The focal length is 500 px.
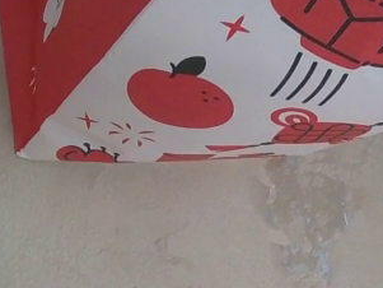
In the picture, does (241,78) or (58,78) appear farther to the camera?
(58,78)

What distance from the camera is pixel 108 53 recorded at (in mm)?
174

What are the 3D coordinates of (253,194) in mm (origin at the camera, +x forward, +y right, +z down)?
(323, 41, 33)

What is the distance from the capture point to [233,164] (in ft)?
1.055

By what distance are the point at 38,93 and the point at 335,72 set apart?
13.9cm

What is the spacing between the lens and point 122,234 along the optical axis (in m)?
0.268

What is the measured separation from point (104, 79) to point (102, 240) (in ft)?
0.355

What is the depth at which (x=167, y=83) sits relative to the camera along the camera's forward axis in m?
0.174

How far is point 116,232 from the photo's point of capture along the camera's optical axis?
0.874ft

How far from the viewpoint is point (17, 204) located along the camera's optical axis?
9.63 inches

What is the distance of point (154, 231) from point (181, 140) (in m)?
0.089

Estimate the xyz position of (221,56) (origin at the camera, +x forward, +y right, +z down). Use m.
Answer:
(0.157, 0.010, -0.027)

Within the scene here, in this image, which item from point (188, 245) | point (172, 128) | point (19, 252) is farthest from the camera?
point (188, 245)

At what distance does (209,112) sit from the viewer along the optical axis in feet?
0.600

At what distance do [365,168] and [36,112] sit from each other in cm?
26.3

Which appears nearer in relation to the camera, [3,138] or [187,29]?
[187,29]

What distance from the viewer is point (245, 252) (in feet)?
1.004

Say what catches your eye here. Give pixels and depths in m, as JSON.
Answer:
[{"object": "printed bag wall", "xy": [306, 8], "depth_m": 0.134}]
